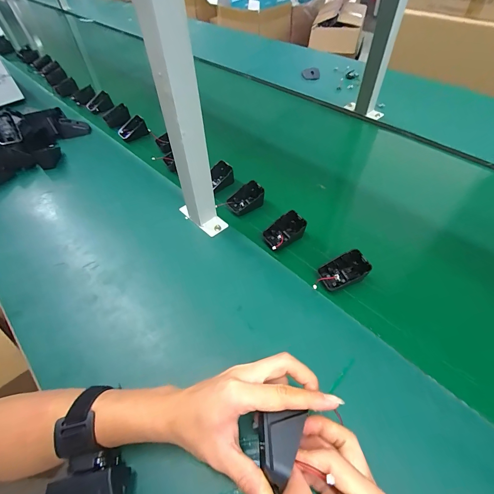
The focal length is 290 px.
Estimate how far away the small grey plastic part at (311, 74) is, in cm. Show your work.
Opposite edges: (301, 74), (320, 74)
True span ≈ 6.7 cm
Apparent span = 320 - 301 = 19 px
Distance from the camera = focal length × true span / apparent span = 290 × 6.7 / 19 = 102.3 cm
